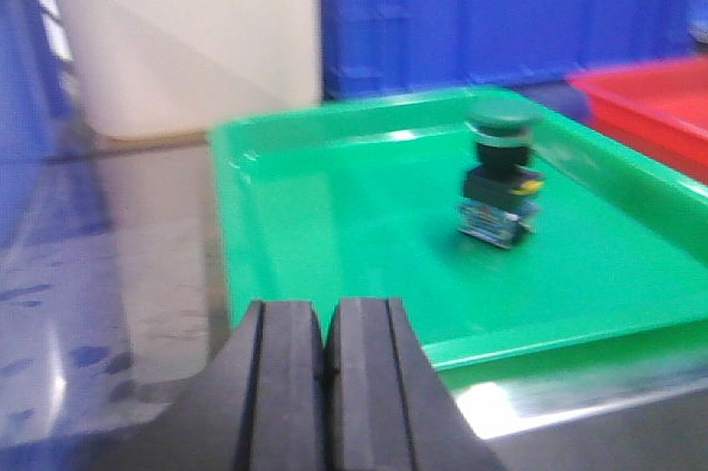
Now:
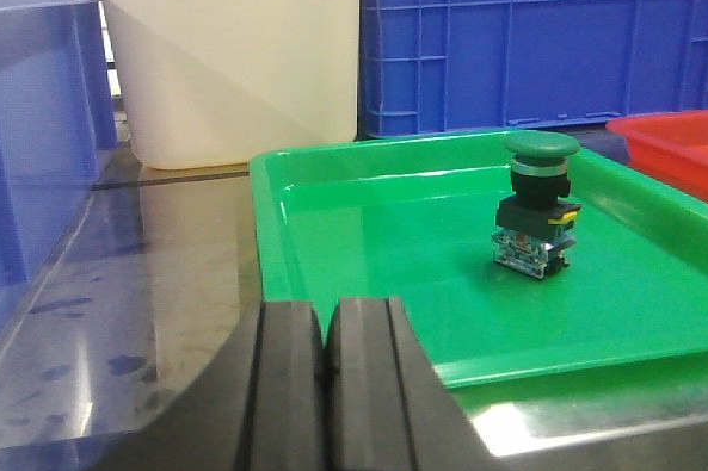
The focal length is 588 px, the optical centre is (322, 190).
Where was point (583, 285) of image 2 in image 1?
[547, 253]
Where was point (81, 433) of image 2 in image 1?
[46, 431]
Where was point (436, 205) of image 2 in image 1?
[402, 171]
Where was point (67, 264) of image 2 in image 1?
[23, 248]
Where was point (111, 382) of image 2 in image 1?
[74, 375]
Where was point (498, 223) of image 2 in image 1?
[464, 194]
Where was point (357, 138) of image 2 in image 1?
[319, 101]
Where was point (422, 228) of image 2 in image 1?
[388, 197]
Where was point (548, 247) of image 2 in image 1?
[513, 218]
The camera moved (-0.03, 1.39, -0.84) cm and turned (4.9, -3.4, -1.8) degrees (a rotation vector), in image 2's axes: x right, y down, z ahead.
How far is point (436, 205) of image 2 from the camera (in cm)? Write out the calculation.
Same point in image 1: (402, 171)
Lens distortion: small
With the camera's turn undone = (402, 171) rotated by (-4.9, 3.4, 1.8) degrees = (438, 224)
Disparity in y = 224 - 205 = 19 px
Pixels from centre = 224 - 190 = 34 px
Depth = (focal length * move down - pixels from centre * move ahead) / disparity = (588 * 1.39 - 34 * (-0.84)) / 19 = (817.32 - (-28.56)) / 19 = 845.88 / 19 = 44.5 cm
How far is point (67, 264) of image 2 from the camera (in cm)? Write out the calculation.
Same point in image 1: (23, 248)
Lens distortion: small
With the camera's turn undone = (23, 248) rotated by (-4.9, 3.4, 1.8) degrees = (60, 288)
Disparity in y = 288 - 264 = 24 px
Pixels from centre = 288 - 190 = 98 px
Depth = (focal length * move down - pixels from centre * move ahead) / disparity = (588 * 1.39 - 98 * (-0.84)) / 24 = (817.32 - (-82.32)) / 24 = 899.64 / 24 = 37.5 cm
